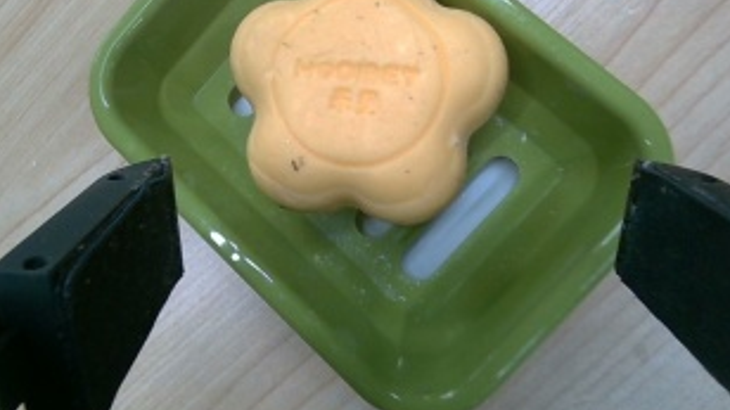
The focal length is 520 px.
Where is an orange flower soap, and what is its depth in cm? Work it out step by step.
Location: (368, 67)
Opposite edges: (237, 31), (467, 137)
Apparent size = √((467 - 237)² + (137 - 31)²) = 253 px
True size ≈ 5.7 cm
Distance from the camera = focal length · true size / apparent size = 520 · 5.7 / 253 = 11.7 cm
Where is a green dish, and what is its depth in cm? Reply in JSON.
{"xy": [425, 342], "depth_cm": 13.0}
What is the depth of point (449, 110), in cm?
10.8
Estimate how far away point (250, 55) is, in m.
0.12
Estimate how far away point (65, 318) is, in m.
0.06
